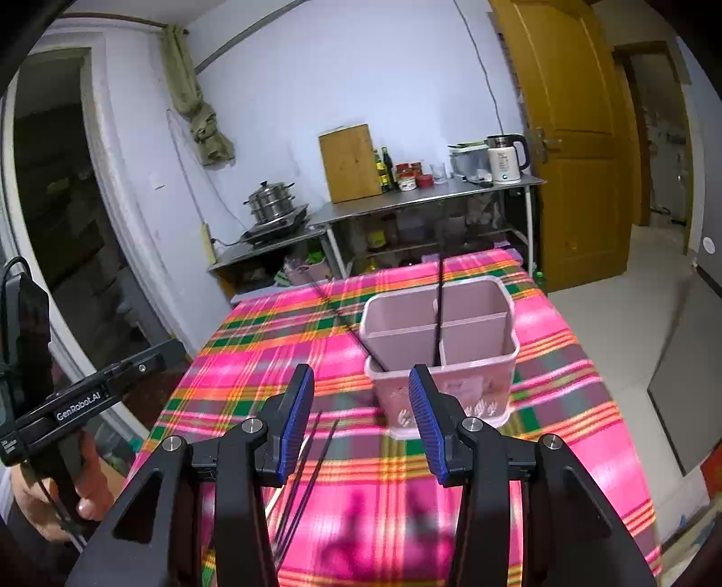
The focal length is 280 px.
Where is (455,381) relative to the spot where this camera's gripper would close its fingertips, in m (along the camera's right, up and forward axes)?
(0.088, -0.036, 0.111)

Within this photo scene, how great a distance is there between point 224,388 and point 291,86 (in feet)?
5.625

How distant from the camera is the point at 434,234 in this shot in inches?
62.36

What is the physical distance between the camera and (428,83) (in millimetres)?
1214

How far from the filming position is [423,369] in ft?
0.377

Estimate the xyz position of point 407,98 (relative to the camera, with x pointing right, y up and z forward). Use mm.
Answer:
(280, 1201, 1284)

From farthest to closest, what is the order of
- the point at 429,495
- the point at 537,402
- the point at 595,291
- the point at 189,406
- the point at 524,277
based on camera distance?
the point at 595,291
the point at 524,277
the point at 189,406
the point at 537,402
the point at 429,495

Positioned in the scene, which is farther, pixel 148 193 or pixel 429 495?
pixel 148 193

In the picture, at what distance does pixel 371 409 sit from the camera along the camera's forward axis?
1.140 feet

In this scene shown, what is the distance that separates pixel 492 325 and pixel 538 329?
0.179 metres

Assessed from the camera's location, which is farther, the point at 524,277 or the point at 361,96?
the point at 361,96

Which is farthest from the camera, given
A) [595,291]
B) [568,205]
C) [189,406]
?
[595,291]

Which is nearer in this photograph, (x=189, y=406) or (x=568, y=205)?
(x=189, y=406)

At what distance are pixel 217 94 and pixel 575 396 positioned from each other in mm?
2187

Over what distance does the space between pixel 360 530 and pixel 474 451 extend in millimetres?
237

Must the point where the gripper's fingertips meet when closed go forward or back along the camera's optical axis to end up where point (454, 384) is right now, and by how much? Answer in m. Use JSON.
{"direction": "forward", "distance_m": 0.113}

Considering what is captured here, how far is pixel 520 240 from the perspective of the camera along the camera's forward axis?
135.3 cm

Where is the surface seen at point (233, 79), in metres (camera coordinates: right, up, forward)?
(-0.822, 1.461, 1.227)

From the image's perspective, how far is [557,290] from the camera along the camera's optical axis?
142.7cm

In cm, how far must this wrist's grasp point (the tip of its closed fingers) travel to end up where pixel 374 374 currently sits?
13.1

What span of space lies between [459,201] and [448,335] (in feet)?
4.787

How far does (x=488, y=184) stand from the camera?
1.113m

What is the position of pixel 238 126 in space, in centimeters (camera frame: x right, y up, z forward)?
(-79.7, 115.6, 141.9)

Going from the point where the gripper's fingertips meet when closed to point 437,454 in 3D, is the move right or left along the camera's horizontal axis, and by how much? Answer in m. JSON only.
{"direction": "right", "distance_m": 0.022}

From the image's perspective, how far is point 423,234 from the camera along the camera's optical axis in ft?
5.230

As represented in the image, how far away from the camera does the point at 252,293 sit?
158.4 cm

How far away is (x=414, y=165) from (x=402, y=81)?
0.544 m
